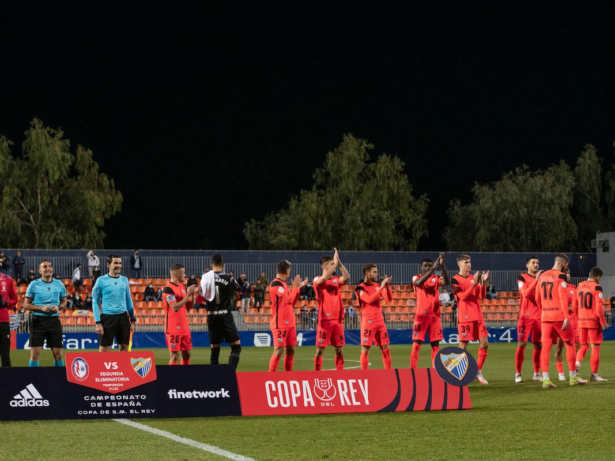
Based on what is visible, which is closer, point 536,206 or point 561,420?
point 561,420

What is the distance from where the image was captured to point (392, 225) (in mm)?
59005

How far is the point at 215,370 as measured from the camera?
10.9 metres

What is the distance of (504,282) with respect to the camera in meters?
47.0

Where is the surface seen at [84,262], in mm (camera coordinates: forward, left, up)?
(40845, 10528, -1510)

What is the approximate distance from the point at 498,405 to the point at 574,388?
312 cm

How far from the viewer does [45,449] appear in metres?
8.52

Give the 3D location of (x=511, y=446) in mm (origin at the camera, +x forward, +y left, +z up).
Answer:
(8725, -2031, -2156)

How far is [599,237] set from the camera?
5103cm

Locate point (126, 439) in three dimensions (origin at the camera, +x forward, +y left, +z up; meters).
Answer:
(9.12, 1.90, -2.20)

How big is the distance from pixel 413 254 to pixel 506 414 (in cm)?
3532

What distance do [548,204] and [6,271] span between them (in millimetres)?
37588

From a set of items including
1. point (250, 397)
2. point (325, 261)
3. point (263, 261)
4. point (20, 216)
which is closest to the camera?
point (250, 397)

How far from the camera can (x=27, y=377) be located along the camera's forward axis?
10419 millimetres

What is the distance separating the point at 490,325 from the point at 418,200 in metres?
23.9

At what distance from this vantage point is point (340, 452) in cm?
838

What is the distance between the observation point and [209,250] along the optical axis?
140ft

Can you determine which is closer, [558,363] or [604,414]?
[604,414]

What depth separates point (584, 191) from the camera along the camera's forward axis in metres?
63.3

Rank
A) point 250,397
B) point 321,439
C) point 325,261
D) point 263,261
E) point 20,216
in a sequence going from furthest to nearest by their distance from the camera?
point 20,216, point 263,261, point 325,261, point 250,397, point 321,439

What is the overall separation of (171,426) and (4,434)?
6.09 feet

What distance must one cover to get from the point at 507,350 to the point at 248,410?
68.0 ft

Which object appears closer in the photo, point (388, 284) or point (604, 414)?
point (604, 414)
